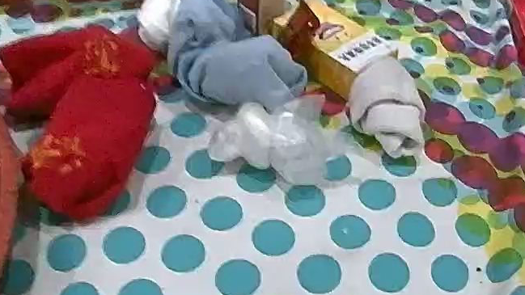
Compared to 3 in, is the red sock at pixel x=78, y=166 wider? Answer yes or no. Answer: No
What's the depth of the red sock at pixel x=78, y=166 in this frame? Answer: 264 mm, roughly.
